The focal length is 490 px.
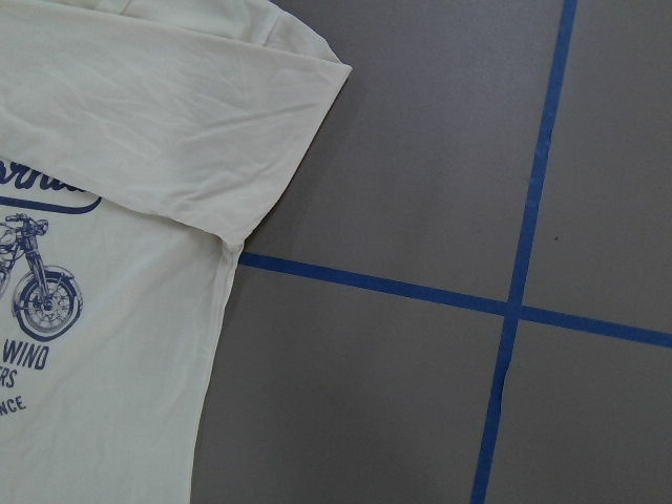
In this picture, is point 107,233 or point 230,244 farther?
point 107,233

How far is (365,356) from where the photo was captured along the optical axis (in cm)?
34.9

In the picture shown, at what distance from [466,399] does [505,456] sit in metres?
0.05

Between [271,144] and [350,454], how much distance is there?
0.23 metres

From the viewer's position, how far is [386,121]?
0.36 meters

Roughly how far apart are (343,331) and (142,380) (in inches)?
5.87

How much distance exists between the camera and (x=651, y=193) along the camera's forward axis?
349 mm

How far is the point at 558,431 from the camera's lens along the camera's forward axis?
1.124 feet

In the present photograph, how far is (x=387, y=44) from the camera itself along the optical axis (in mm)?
360

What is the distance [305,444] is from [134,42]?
0.32 meters

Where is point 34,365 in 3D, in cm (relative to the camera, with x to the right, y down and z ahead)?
(-22.0, 8.4, 35.1)

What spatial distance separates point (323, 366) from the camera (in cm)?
34.9

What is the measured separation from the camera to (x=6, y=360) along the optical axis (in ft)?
1.15

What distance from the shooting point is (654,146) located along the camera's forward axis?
351 mm

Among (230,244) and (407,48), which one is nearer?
(230,244)

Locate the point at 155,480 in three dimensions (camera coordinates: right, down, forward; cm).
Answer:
(-12.9, 16.4, 34.6)

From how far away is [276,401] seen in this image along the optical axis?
0.35m

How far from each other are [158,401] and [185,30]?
0.898ft

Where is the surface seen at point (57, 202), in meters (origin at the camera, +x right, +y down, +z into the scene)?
(-0.207, -0.036, 0.358)

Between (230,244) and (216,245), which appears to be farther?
(216,245)

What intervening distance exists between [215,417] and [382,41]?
11.85 inches
